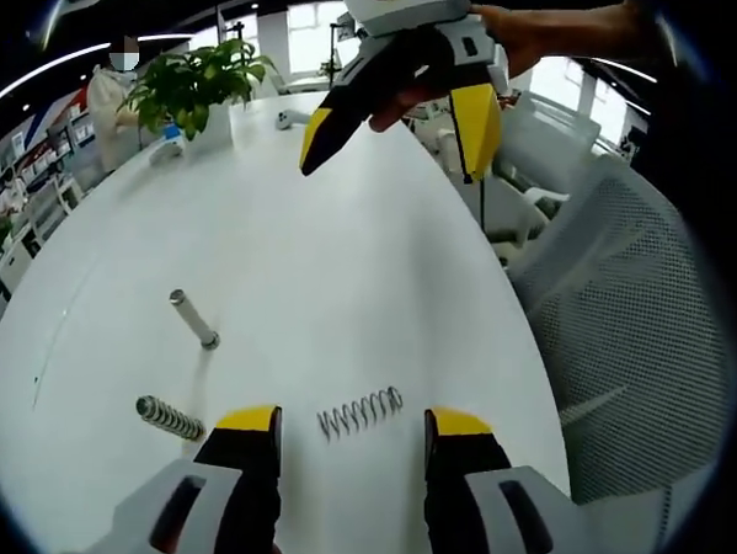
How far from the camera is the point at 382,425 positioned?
0.14 meters

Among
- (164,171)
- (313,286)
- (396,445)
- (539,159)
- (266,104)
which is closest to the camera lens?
(396,445)

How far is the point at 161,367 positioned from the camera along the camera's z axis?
15.3 centimetres

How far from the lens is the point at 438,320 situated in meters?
0.20

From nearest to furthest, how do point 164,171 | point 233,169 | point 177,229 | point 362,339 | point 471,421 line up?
1. point 471,421
2. point 362,339
3. point 177,229
4. point 233,169
5. point 164,171

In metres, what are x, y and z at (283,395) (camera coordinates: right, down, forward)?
(-0.055, 0.078, 0.151)

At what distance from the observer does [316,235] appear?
267 mm

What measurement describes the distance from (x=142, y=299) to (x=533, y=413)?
373 mm

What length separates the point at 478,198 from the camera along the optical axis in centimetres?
88.6

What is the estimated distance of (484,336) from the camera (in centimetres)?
18.7

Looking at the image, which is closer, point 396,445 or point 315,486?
point 315,486

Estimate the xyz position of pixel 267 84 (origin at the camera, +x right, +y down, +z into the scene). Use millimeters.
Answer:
(-1287, -2578, 2554)

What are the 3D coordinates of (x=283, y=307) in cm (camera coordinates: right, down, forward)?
(-6.9, 2.4, 20.2)

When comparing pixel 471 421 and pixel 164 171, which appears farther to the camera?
pixel 164 171

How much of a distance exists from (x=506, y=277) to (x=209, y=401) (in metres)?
0.28

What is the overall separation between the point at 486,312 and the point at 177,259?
0.33 m

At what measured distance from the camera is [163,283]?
0.21 m

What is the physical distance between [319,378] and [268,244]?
0.16 m

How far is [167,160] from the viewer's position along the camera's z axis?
0.55m

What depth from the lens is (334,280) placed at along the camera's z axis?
0.734 feet

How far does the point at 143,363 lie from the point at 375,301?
0.701 feet

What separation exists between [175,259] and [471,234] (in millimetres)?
345

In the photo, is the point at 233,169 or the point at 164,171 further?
the point at 164,171
